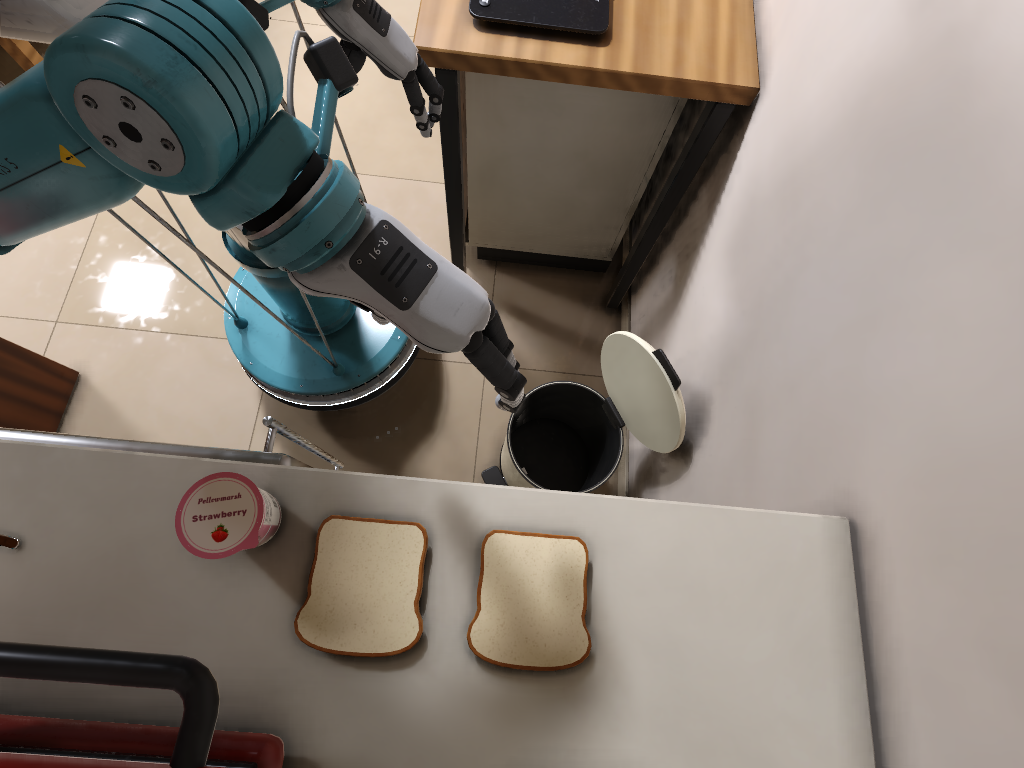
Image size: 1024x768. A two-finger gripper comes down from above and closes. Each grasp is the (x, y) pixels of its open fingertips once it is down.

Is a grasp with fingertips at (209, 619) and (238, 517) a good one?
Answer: No

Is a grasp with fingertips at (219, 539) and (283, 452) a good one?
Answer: No

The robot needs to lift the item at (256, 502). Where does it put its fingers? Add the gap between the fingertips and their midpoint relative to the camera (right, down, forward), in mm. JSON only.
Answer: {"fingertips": [[220, 571], [249, 465]], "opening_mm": 89, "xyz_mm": [-239, 114, 451]}

